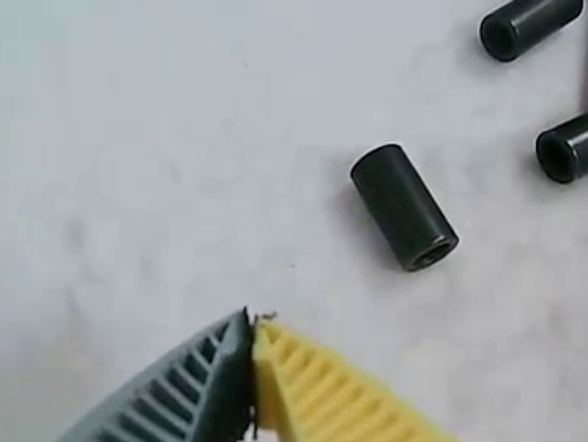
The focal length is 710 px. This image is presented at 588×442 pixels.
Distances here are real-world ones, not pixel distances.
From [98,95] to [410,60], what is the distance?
0.352 feet

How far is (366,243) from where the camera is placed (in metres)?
0.211

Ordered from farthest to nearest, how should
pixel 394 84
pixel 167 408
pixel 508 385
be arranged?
pixel 394 84, pixel 508 385, pixel 167 408

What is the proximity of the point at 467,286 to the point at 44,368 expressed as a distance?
0.387 ft

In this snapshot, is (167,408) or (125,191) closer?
(167,408)

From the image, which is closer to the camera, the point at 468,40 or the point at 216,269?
the point at 216,269

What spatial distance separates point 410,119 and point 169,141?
0.261 feet

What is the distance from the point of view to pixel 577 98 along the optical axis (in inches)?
9.55

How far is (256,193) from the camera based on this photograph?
0.218 meters

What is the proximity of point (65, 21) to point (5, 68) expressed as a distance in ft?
0.091

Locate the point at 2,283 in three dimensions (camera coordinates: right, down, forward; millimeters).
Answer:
(-81, 17, 200)

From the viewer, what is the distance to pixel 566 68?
24.9cm

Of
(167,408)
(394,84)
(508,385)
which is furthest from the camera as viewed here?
(394,84)

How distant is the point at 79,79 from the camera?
238 mm

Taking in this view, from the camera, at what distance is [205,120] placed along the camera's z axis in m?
0.231

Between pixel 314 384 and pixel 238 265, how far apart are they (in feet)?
0.317

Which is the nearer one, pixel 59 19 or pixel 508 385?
pixel 508 385

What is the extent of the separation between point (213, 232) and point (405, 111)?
0.255ft

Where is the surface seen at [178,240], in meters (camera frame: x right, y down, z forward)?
(-0.034, 0.006, 0.209)

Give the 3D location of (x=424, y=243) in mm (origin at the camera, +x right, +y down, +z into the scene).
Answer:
(36, 6, 198)

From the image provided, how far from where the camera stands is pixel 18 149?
0.730ft

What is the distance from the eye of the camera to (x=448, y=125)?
0.768 ft

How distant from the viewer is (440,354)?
0.195m
